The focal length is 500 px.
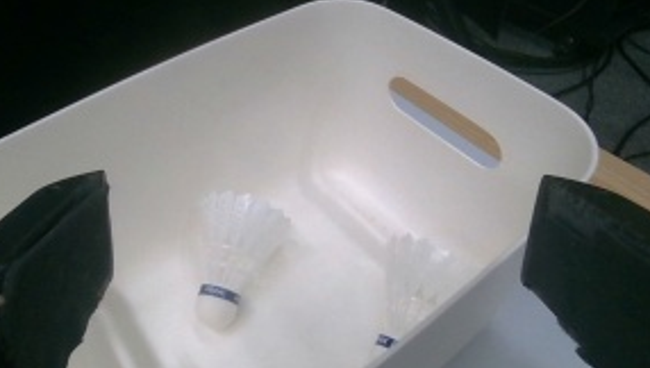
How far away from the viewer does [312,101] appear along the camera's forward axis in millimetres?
345

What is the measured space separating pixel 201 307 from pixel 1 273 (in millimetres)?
272

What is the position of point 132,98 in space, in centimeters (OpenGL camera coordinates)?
(-10.3, 4.6, -25.3)

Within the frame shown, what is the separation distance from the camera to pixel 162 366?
0.971ft

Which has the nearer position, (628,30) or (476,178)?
(476,178)

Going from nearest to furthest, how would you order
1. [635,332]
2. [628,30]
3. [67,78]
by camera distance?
1. [635,332]
2. [67,78]
3. [628,30]

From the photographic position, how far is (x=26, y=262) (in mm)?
60

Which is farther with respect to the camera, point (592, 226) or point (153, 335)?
point (153, 335)

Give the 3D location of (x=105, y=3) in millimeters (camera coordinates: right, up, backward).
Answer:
(-512, 423, -1090)

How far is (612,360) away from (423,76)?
233mm

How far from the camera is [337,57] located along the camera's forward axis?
32.4cm

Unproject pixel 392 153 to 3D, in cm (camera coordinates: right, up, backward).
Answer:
(4.3, 2.1, -33.6)

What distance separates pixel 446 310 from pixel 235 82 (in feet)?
0.614

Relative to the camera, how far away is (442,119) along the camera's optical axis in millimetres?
479

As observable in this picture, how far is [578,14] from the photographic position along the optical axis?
135.4cm

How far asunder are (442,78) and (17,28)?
3.483ft

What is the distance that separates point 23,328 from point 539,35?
1765 millimetres

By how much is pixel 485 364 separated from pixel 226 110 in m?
0.218

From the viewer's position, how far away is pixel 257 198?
1.210 ft

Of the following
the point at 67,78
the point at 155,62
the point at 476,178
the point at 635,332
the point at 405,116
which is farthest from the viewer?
the point at 155,62

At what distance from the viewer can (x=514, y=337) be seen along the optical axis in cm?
31.8

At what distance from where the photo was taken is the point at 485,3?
4.631 ft

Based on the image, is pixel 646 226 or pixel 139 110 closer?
pixel 646 226
